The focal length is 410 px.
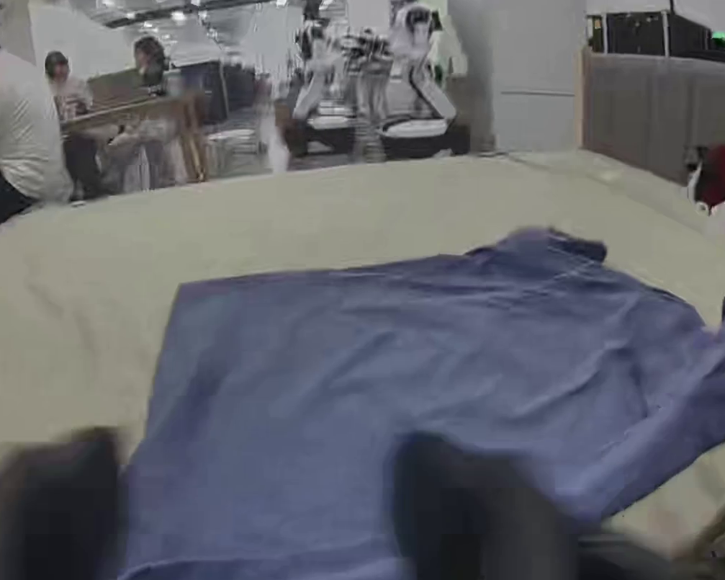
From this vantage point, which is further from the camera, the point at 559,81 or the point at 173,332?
the point at 559,81

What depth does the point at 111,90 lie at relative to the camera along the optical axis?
1.726 meters

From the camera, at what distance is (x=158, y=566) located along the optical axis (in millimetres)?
199

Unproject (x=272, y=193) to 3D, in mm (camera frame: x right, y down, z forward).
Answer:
(-211, -231, 943)

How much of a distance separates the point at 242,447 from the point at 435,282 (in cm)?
31.9

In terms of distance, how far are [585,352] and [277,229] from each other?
0.536 metres

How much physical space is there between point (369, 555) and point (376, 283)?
34.5 cm

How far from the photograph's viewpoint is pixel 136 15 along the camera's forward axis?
5.905 metres

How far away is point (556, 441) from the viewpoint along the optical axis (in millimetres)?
301

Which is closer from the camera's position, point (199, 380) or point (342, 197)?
point (199, 380)

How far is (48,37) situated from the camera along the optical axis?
449.8 cm

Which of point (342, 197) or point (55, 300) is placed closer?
point (55, 300)

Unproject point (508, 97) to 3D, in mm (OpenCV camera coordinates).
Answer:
(1279, -1520, 3062)

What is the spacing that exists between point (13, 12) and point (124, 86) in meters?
5.627

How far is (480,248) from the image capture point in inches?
22.98

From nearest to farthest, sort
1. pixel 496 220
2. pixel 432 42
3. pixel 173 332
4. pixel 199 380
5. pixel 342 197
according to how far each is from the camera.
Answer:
pixel 199 380, pixel 173 332, pixel 496 220, pixel 342 197, pixel 432 42

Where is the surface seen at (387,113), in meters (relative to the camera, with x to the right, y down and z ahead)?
(0.308, -1.716, 3.826)

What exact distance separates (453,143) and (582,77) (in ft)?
6.075

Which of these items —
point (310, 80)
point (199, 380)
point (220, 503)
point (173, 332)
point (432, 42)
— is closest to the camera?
point (220, 503)

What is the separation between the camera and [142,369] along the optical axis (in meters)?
0.372

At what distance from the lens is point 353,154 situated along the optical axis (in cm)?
376.9

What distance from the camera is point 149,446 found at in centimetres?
28.3

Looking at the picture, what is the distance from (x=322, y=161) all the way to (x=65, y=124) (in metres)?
2.408
